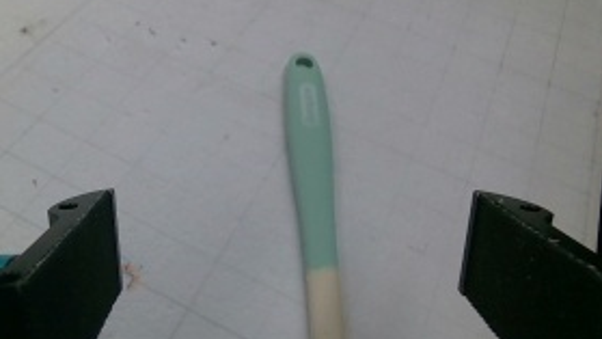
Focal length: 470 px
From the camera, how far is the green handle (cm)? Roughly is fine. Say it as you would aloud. nineteen centimetres
